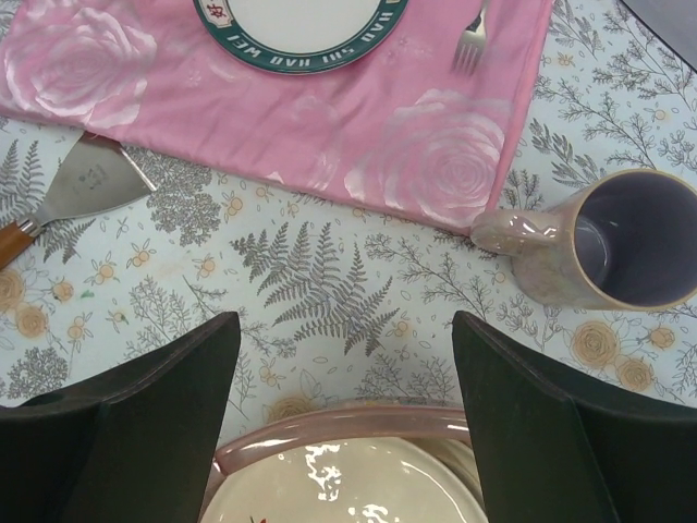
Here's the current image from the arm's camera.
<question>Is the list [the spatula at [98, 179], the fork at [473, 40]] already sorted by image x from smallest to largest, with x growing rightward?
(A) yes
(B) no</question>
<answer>(A) yes</answer>
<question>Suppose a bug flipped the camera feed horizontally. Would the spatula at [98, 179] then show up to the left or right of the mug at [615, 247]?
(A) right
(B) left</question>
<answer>(A) right</answer>
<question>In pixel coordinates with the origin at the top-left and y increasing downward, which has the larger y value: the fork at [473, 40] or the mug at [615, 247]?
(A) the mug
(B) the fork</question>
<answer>(A) the mug</answer>
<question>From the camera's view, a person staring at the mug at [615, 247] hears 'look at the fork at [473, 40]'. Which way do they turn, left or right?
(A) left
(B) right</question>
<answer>(A) left</answer>
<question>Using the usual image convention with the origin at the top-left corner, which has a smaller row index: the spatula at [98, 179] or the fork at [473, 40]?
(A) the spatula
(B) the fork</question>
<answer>(B) the fork</answer>
